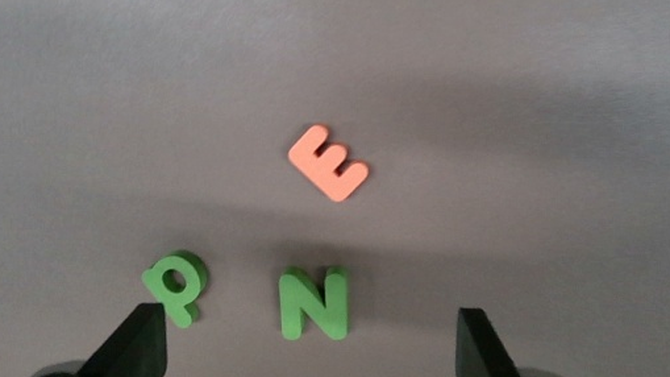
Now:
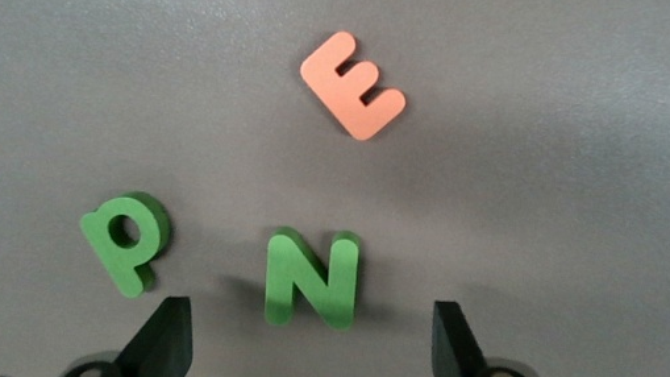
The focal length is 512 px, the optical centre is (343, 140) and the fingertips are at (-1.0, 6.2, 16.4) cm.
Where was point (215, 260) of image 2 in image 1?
[242, 295]
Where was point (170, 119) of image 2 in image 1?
[197, 196]
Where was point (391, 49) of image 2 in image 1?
[355, 132]
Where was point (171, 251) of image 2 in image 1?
[210, 291]
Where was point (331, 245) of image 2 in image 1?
[324, 278]
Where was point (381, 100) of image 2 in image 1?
[350, 171]
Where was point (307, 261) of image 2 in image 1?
[308, 291]
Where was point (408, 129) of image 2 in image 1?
[374, 189]
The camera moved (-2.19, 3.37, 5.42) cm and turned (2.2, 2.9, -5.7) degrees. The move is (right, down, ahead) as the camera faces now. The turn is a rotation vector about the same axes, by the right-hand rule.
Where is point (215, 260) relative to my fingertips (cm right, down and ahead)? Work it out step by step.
Same point in image 1: (242, 295)
Lens distortion: small
With the camera's turn undone = (242, 295) rotated by (-2.2, -2.9, 5.7) degrees = (197, 306)
Parallax in y = 306 - 260 = 46 px
Pixels from centre = 306 - 140 = 166 px
Depth = (focal length · move down - pixels from centre · move ahead) / parallax = (512 · 3.37 - 166 · 5.42) / 46 = (1725.44 - 899.72) / 46 = 825.72 / 46 = 18.0 cm
Right of the camera = (x - centre x) · depth / focal length = (215 - 343) · 18.0 / 512 = -4.5 cm
Down from the camera = (y - centre y) · depth / focal length = (260 - 140) · 18.0 / 512 = 4.2 cm
From the fingertips = (right, down, depth) - fingertips = (-4.5, 4.2, 18.0) - (-1.0, 6.2, 16.4) = (-3.5, -2.0, 1.6) cm
Would the fingertips close on that exact spot? no
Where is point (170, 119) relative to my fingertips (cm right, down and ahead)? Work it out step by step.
Same point in image 1: (197, 196)
Lens distortion: small
With the camera's turn undone = (197, 196) rotated by (-2.2, -2.9, 5.7) degrees = (162, 201)
Parallax in y = 201 - 119 = 82 px
Pixels from centre = 201 - 140 = 61 px
Depth = (focal length · move down - pixels from centre · move ahead) / parallax = (512 · 3.37 - 61 · 5.42) / 82 = (1725.44 - 330.62) / 82 = 1394.82 / 82 = 17.0 cm
Right of the camera = (x - centre x) · depth / focal length = (170 - 343) · 17.0 / 512 = -5.7 cm
Down from the camera = (y - centre y) · depth / focal length = (119 - 140) · 17.0 / 512 = -0.7 cm
From the fingertips = (right, down, depth) - fingertips = (-5.7, -0.7, 17.0) - (-1.0, 6.2, 16.4) = (-4.7, -6.9, 0.6) cm
Would the fingertips close on that exact spot? no
